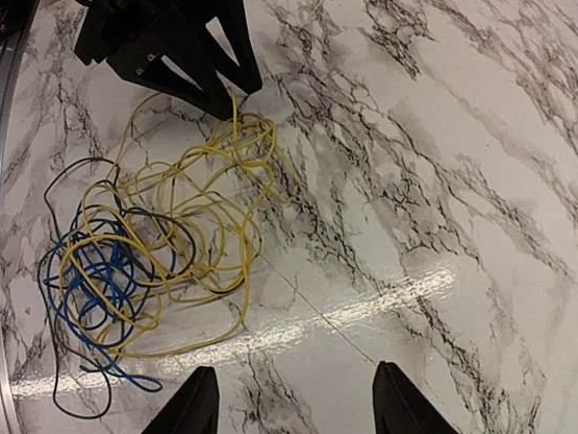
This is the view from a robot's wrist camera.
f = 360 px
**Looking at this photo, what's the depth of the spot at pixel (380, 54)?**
Estimated at 273 millimeters.

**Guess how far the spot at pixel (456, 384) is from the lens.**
Its depth is about 189 millimeters.

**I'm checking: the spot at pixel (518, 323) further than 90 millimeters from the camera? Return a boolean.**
true

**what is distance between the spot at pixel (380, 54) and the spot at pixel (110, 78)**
About 244 millimeters.

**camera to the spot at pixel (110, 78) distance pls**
The depth is 289 millimeters.

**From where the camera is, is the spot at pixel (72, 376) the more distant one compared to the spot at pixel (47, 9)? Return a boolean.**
false

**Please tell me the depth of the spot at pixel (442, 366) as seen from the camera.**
194 millimeters.

